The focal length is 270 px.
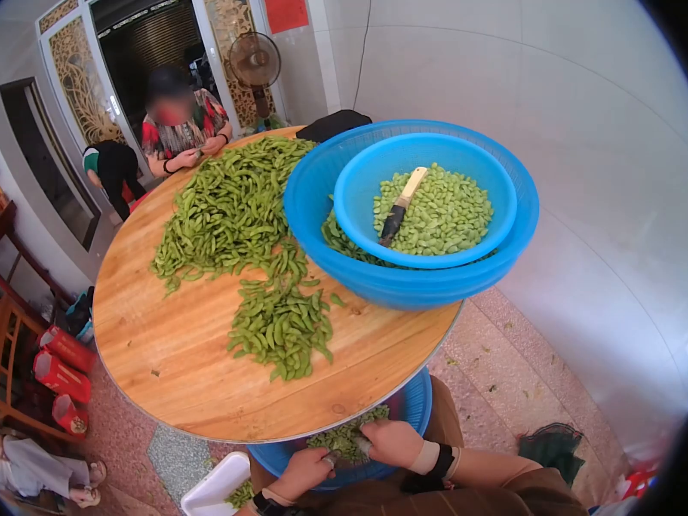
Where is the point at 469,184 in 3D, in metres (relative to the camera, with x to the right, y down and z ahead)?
(0.230, -0.130, 0.431)

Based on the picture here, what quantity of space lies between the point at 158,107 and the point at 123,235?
24.67 inches

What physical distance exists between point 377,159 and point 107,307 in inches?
30.97

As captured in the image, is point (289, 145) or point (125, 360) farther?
point (289, 145)

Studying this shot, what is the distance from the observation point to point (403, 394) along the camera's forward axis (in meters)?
0.573

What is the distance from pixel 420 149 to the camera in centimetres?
47.1

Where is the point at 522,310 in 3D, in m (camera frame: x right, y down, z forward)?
(1.015, 0.298, 1.228)

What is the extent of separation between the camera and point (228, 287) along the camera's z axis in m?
0.528

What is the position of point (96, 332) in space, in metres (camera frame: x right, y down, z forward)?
(-0.651, 0.211, 0.453)

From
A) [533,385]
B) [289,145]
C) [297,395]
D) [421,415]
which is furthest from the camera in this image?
[533,385]

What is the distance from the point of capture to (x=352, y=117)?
0.949 m

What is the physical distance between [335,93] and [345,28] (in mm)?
561

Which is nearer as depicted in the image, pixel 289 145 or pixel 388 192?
pixel 388 192

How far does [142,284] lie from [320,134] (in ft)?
2.650

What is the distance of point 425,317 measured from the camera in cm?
44.8

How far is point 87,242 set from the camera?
5.298 ft

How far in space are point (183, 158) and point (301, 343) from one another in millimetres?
977

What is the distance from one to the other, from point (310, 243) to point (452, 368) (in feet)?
3.485

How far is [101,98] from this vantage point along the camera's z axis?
142.1 centimetres

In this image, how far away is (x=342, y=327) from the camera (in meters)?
0.450

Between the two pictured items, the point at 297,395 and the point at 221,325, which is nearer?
the point at 297,395

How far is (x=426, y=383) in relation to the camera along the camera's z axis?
1.600ft

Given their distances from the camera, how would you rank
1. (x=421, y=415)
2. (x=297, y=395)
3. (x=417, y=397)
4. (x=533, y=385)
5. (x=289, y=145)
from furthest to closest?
(x=533, y=385) > (x=289, y=145) > (x=417, y=397) > (x=421, y=415) > (x=297, y=395)
